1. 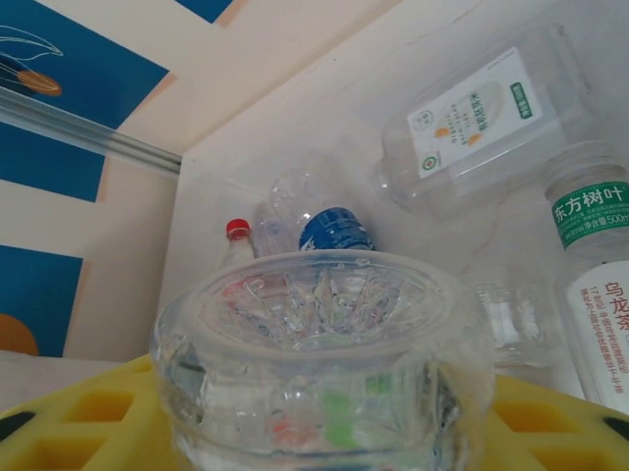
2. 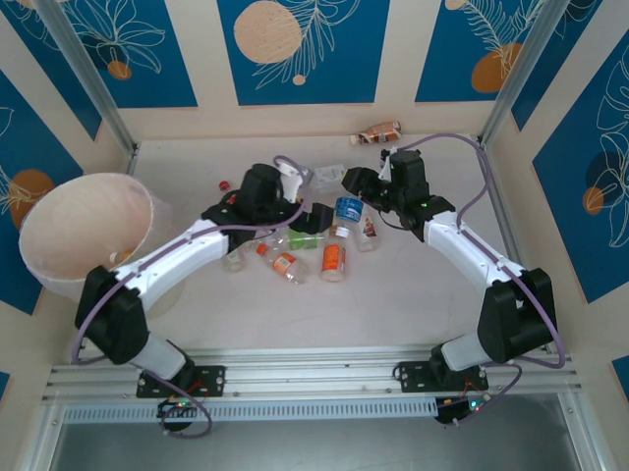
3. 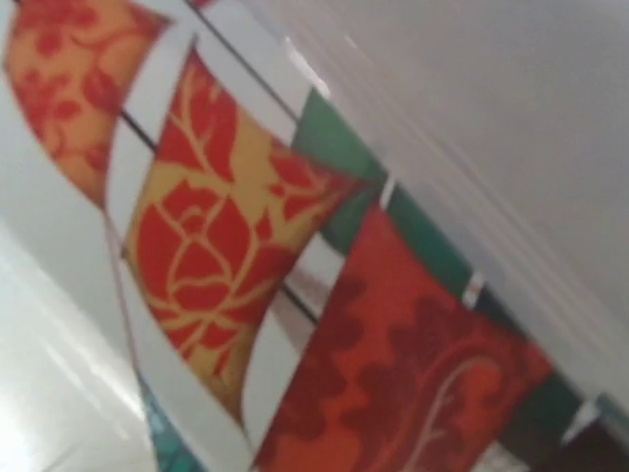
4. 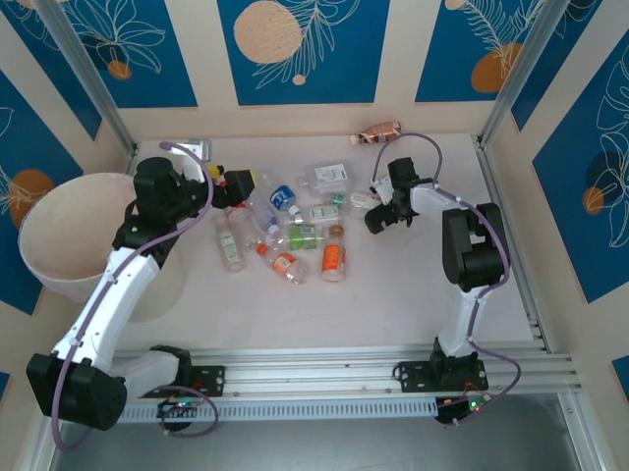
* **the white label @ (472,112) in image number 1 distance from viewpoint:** 10.4 inches
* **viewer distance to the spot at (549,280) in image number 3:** 4.3 inches
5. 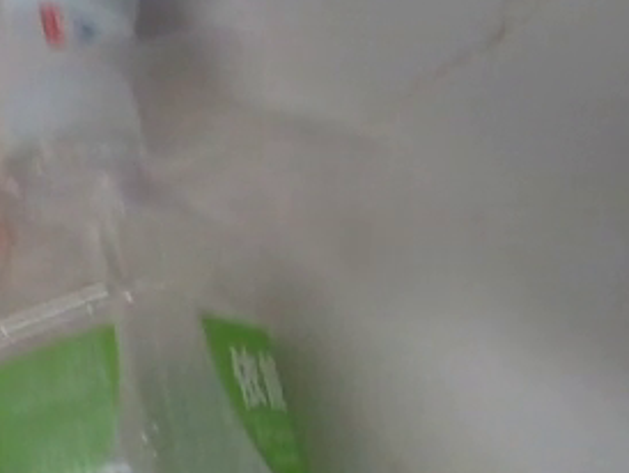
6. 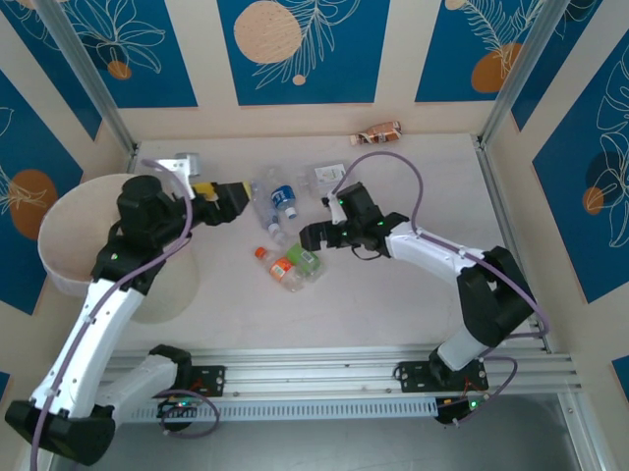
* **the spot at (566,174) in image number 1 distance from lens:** 8.7 inches
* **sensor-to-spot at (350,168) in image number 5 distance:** 8.2 inches
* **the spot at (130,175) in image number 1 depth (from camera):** 30.7 inches
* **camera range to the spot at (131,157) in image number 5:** 7.8 inches
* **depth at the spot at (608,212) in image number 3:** 4.3 inches
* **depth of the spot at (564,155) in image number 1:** 8.9 inches
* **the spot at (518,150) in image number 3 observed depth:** 4.1 inches
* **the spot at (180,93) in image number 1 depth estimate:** 23.9 inches
